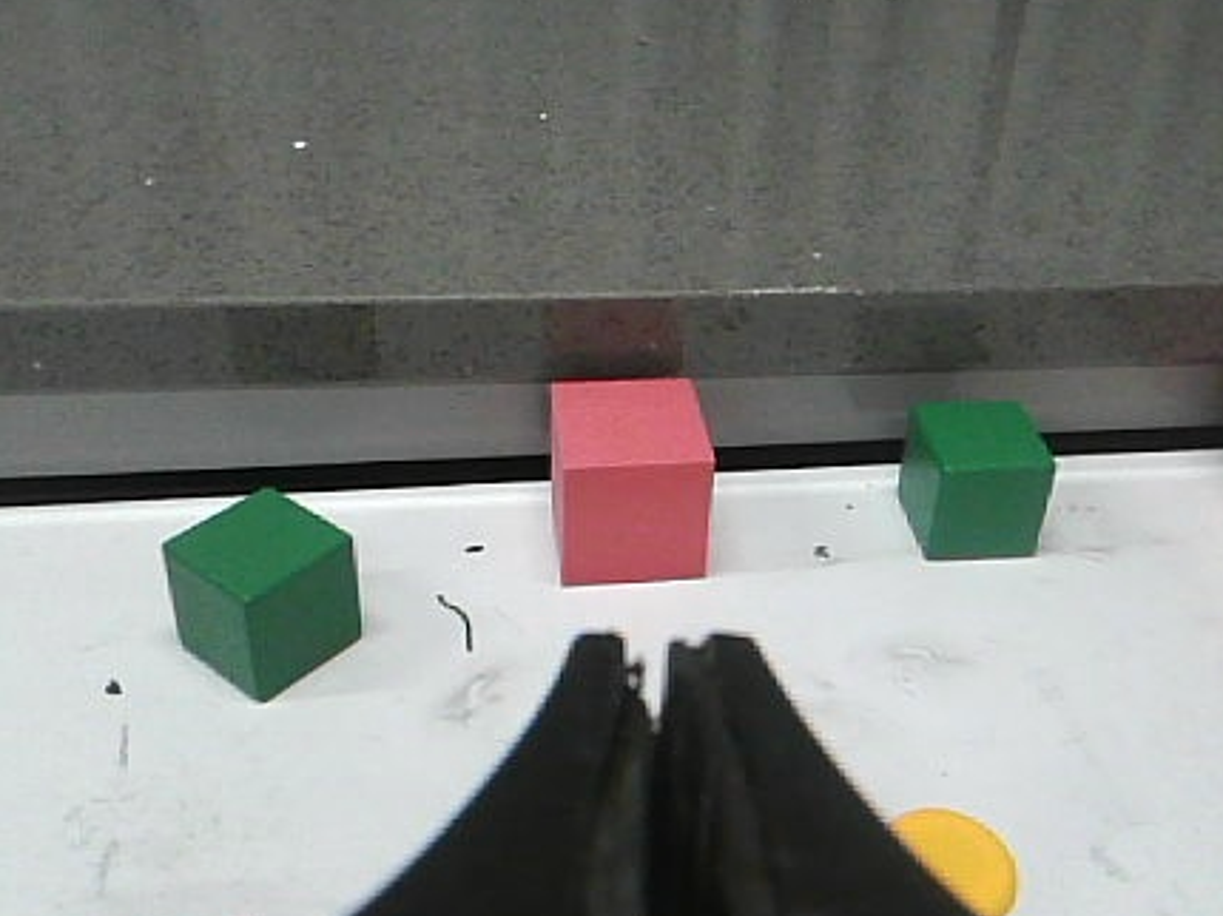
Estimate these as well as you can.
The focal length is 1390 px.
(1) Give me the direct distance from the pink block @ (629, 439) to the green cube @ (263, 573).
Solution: Close to 5.8 in.
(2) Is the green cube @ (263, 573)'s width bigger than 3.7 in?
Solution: Nope
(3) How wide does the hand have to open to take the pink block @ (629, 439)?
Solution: 2.4 in, roughly.
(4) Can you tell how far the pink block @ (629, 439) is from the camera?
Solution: The pink block @ (629, 439) sits about 21.5 in away.
